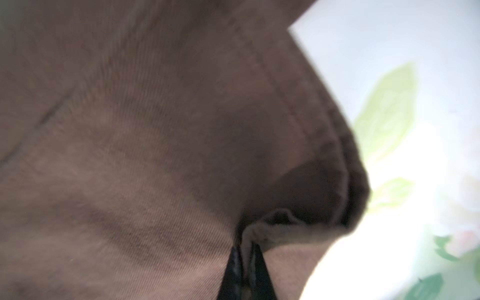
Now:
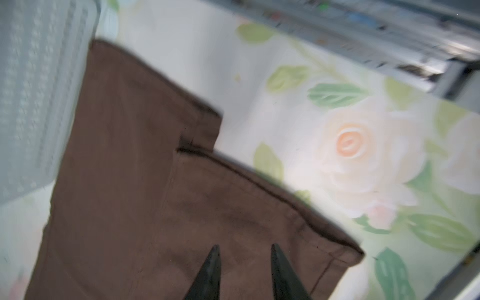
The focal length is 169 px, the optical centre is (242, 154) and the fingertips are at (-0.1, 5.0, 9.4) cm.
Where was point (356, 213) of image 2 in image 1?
[444, 231]
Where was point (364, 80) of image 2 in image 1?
out of view
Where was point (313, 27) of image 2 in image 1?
out of view
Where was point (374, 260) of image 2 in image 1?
[418, 280]
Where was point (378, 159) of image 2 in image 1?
out of view
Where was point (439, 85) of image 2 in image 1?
out of view
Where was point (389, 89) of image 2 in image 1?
out of view
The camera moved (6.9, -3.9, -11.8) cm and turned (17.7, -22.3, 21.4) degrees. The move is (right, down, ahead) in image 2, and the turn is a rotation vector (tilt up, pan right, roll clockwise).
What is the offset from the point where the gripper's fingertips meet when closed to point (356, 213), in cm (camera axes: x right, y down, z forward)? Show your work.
Same point in image 1: (444, 231)
Lens distortion: small
Without the rotation = (444, 231) rotated by (-17.7, 22.3, -21.4) degrees = (1011, 220)
Disparity in x = 1011 − 356 = 655 px
Pixels from centre = 1011 − 242 = 769 px
Depth = (focal length × move right − pixels from centre × move ahead) ÷ disparity = (169 × 6.9 − 769 × (-11.8)) ÷ 655 = (1166.1 − (-9074.2)) ÷ 655 = 10240.3 ÷ 655 = 15.6 cm
Right of the camera ≈ 10.5 cm
Down from the camera ≈ 5.0 cm
From the fingertips = (right, down, depth) − fingertips = (10.5, 5.0, 15.6) − (-0.1, 5.0, 9.4) = (10.6, 0.0, 6.2) cm
Between the fingers? no
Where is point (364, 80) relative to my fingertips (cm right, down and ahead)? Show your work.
Same point in image 1: out of view, so can't triangulate
Depth ≈ 14.7 cm
Right of the camera ≈ 10.6 cm
Down from the camera ≈ -6.1 cm
From the fingertips = (right, down, depth) − fingertips = (10.6, -6.1, 14.7) − (-0.1, 5.0, 9.4) = (10.7, -11.1, 5.3) cm
Between the fingers? no
